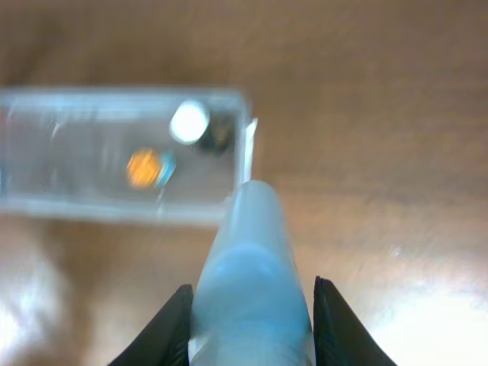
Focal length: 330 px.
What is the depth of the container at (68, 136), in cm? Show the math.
True size ≈ 18.5 cm
Opposite edges: (115, 221), (117, 89)
Size in pixels = √((117 − 115)² + (221 − 89)²) = 132 px
Distance = focal length × true size ÷ size in pixels = 330 × 18.5 ÷ 132 = 46.2 cm
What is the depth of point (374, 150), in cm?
39.7
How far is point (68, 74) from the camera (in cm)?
47.1
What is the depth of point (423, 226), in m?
0.389
